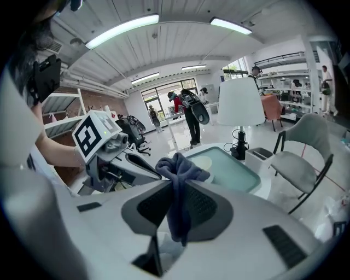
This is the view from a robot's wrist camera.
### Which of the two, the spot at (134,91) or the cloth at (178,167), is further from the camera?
The spot at (134,91)

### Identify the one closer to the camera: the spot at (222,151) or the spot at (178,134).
The spot at (222,151)

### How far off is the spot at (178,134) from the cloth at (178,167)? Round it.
Approximately 2.9 m

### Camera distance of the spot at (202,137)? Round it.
Approximately 2.3 m

